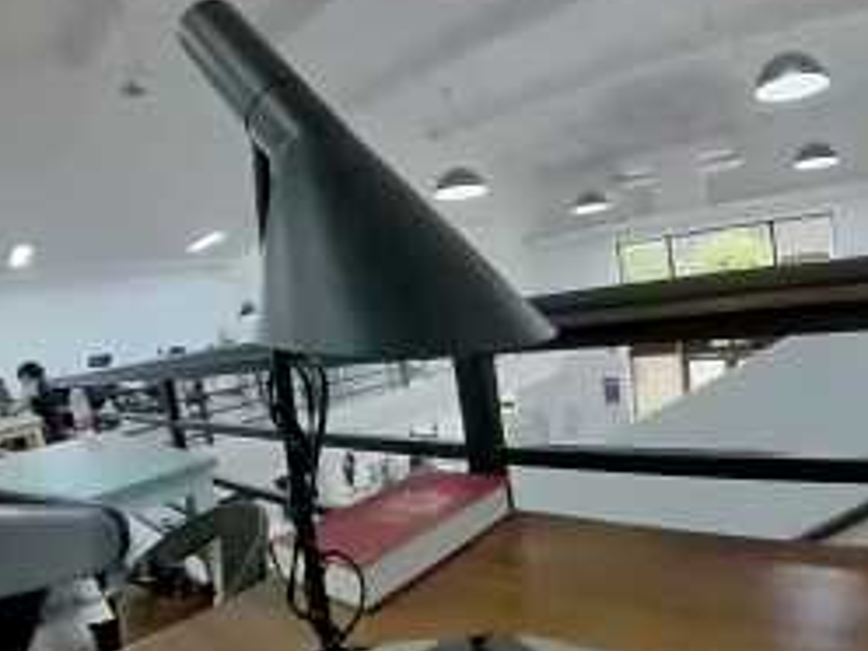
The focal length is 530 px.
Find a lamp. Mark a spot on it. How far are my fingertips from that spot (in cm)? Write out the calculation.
Where the fingertips would meet: pixel (448, 627), depth ≈ 10.7 cm
Lamp: pixel (365, 274), depth ≈ 22.1 cm
Ahead = object depth - fingertip depth = 22.1 - 10.7 = 11.4 cm
Right of the fingertips ≈ -4.2 cm
Down from the fingertips ≈ -9.8 cm
Distance = √(ahead² + right² + down²) = √(11.4² + (-4.2)² + (-9.8)²) = 15.6 cm
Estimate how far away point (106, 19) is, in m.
3.012
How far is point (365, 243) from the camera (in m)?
0.227
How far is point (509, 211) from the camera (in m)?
7.450
